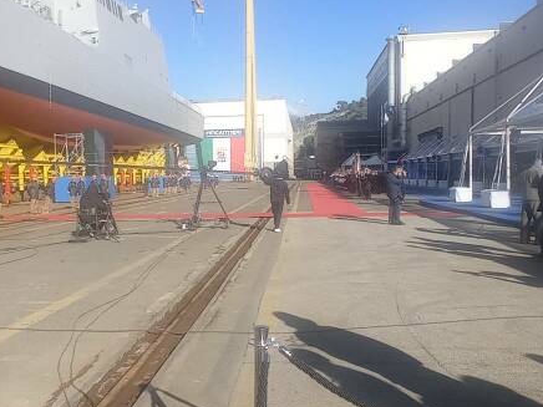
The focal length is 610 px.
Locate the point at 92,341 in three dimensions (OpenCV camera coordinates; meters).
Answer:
(-1.59, 1.23, 5.20)

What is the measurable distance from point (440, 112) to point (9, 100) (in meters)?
32.6

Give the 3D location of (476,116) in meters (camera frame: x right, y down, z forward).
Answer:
(11.51, -4.95, 36.20)

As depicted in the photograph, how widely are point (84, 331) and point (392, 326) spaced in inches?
114

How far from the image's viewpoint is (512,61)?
31392 mm

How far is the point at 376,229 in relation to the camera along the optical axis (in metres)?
14.8

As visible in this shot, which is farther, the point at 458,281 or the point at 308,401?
the point at 458,281

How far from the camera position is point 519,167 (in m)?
27.7

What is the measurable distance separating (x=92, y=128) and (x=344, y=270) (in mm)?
22804

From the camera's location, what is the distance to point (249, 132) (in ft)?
165

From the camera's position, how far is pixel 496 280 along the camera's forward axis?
817cm

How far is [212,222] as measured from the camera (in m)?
17.4

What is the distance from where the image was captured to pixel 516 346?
524 centimetres

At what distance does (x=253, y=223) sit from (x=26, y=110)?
36.9 ft

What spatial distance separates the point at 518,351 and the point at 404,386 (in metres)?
1.37

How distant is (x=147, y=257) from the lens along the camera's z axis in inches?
409

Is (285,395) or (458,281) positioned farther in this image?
(458,281)

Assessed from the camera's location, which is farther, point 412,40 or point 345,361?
point 412,40

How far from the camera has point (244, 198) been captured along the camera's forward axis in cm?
3231

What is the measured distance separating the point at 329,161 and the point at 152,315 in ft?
239

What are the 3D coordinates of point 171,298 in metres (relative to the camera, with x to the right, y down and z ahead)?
(-1.20, 1.12, 7.03)

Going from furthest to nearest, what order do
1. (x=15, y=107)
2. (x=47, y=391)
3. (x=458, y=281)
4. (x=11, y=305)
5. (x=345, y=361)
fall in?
1. (x=15, y=107)
2. (x=458, y=281)
3. (x=11, y=305)
4. (x=345, y=361)
5. (x=47, y=391)

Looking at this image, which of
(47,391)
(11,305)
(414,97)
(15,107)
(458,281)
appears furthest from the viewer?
(414,97)
